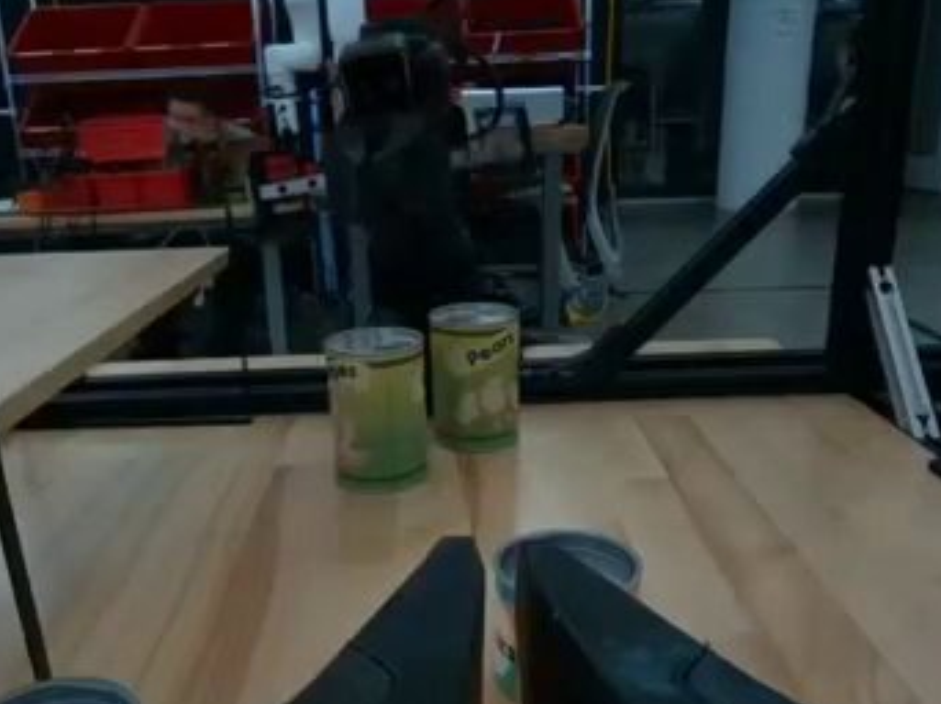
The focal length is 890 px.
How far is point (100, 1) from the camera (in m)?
4.35
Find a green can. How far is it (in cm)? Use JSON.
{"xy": [375, 356], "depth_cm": 58.6}
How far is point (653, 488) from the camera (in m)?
0.60
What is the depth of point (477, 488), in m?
0.61
